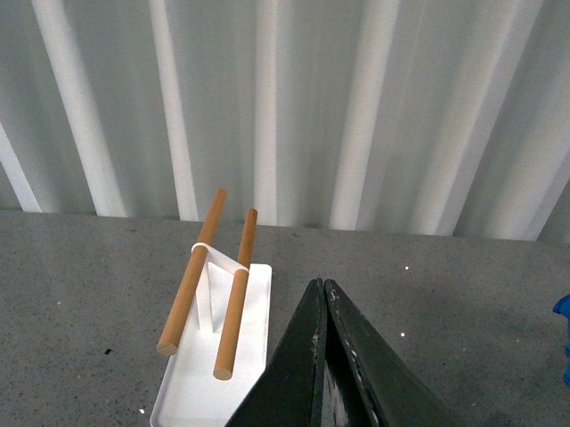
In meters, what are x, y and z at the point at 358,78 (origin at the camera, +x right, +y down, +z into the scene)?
(0.108, -0.206, 0.520)

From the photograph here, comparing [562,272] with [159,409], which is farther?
[562,272]

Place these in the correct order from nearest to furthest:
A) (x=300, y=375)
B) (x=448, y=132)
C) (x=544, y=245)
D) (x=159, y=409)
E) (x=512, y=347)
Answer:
(x=300, y=375), (x=159, y=409), (x=512, y=347), (x=448, y=132), (x=544, y=245)

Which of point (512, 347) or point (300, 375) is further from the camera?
point (512, 347)

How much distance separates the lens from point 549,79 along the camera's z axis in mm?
526

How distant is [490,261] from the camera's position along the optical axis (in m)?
0.61

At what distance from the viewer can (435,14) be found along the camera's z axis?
48.3 centimetres

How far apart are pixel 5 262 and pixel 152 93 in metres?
0.34

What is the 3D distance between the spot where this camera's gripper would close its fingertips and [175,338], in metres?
0.20

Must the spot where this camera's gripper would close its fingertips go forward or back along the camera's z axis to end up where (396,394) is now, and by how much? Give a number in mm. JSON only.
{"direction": "back", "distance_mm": 41}

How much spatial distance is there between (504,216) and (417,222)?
159 millimetres

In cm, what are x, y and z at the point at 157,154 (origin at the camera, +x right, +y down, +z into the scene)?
(-22.5, -11.4, 62.6)

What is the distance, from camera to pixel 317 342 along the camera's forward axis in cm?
7.3

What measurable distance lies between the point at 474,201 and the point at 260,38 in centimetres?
47.7

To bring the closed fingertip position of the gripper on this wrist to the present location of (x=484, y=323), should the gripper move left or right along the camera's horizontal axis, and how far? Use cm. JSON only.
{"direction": "right", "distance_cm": 26.3}

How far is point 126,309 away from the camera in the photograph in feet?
1.52

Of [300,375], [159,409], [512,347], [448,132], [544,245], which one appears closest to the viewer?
[300,375]

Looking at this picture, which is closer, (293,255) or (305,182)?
(293,255)

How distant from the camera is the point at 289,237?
63.1 centimetres

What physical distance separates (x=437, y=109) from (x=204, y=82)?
368mm

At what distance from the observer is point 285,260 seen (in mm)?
574

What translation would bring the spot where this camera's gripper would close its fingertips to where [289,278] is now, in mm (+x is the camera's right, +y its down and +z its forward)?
(-3, 69, 434)

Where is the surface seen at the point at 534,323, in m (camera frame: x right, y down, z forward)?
(0.345, 0.144, 0.486)

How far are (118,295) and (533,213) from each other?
27.63 inches

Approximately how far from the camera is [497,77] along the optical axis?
0.51m

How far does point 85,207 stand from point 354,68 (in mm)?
559

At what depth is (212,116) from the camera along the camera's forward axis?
0.57m
